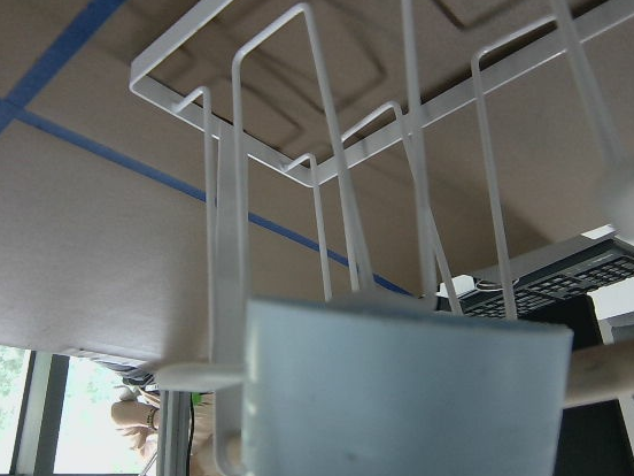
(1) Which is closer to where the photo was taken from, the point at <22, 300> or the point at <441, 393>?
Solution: The closer one is the point at <441, 393>.
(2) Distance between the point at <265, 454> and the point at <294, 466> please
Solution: It's about 7 mm.
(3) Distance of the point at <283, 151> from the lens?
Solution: Depth: 322 mm.
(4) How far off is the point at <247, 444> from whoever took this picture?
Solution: 112 mm or so.
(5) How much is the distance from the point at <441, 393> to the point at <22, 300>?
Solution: About 501 mm apart.
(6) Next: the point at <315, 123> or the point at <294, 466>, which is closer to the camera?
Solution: Going with the point at <294, 466>.
